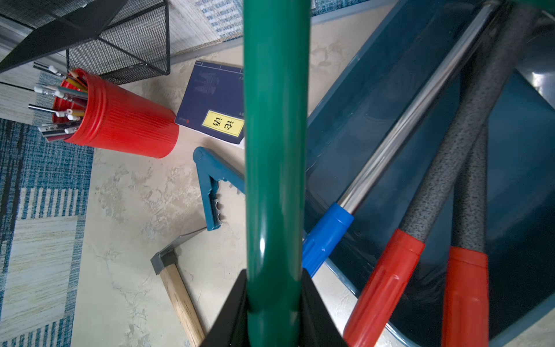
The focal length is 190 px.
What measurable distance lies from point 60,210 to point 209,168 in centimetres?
49.7

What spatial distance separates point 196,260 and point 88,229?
1.206 feet

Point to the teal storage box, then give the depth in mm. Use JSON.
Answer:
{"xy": [375, 105], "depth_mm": 274}

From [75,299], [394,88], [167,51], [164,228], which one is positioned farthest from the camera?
[75,299]

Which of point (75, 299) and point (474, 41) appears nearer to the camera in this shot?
point (474, 41)

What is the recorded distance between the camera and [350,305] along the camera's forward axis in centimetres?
27.0

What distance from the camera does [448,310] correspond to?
0.162 m

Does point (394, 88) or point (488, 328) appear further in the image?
point (394, 88)

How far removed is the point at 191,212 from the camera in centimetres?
38.7

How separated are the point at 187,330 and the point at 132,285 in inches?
7.35

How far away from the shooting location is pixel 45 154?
494mm

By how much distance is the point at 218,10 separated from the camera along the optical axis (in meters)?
0.353

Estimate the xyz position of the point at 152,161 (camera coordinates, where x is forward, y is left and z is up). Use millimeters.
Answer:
(441, 275, 22)

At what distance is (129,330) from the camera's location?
41.9 centimetres

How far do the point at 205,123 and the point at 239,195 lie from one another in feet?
0.473

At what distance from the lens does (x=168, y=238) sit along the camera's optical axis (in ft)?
1.323

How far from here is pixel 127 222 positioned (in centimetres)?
45.5

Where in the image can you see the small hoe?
(274, 135)

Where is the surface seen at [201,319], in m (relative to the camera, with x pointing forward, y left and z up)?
(0.355, 0.133, -0.252)
